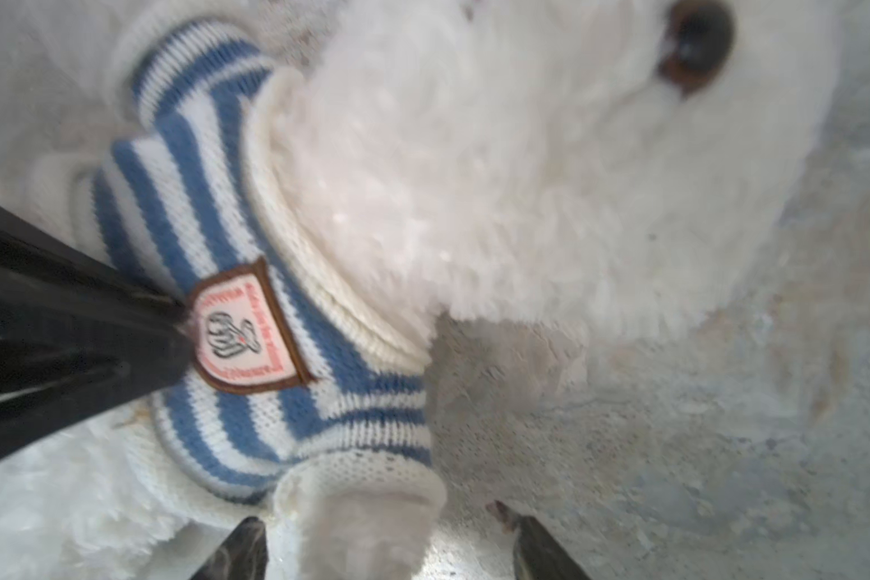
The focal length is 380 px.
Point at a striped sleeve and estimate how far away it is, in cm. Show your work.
Pixel: (208, 51)
Edge pixels: (131, 93), (248, 36)
Apparent size = √((248 − 131)² + (93 − 36)²) = 130 px
Real size ≈ 3.9 cm
Depth = focal length × real size / apparent size = 380 × 3.9 / 130 = 11.4 cm
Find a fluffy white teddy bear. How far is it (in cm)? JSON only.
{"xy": [542, 139], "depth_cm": 7.6}
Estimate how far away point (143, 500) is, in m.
0.121
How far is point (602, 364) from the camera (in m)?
0.143
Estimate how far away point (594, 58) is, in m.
0.070
